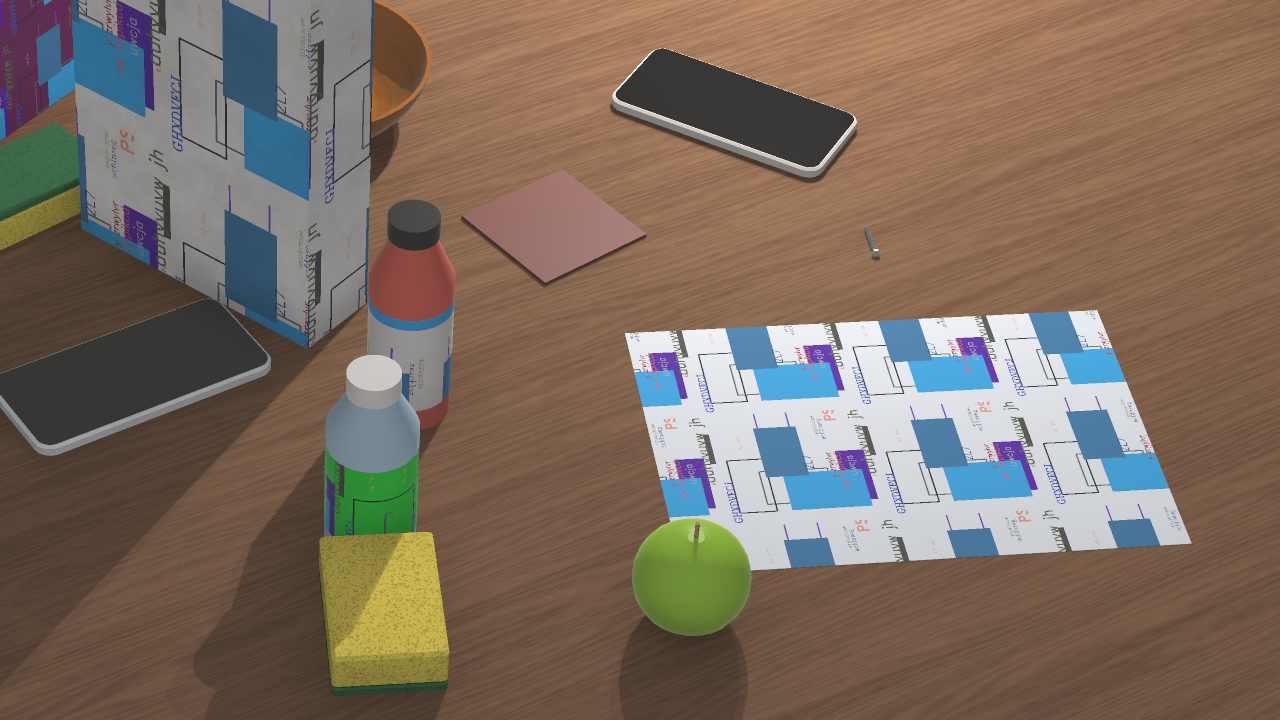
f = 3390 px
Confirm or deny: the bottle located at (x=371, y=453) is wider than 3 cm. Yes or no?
Yes.

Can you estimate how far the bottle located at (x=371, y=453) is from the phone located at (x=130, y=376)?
22 cm.

